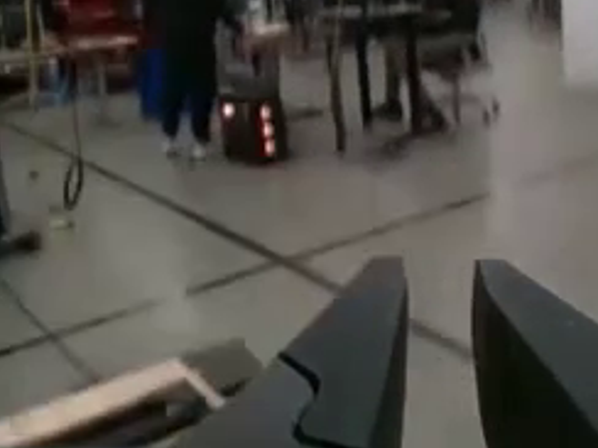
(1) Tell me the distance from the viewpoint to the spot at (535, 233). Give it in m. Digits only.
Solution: 3.83
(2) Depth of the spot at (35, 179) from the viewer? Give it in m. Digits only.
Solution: 5.50
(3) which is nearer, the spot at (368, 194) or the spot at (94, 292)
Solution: spot at (94, 292)
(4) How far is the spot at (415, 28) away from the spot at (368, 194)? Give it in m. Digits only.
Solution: 1.49
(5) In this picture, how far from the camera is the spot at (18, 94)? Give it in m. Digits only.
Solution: 6.08
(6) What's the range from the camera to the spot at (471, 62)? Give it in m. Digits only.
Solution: 6.02
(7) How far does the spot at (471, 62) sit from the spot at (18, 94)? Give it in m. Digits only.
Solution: 3.46
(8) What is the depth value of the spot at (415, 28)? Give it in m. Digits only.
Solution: 5.45
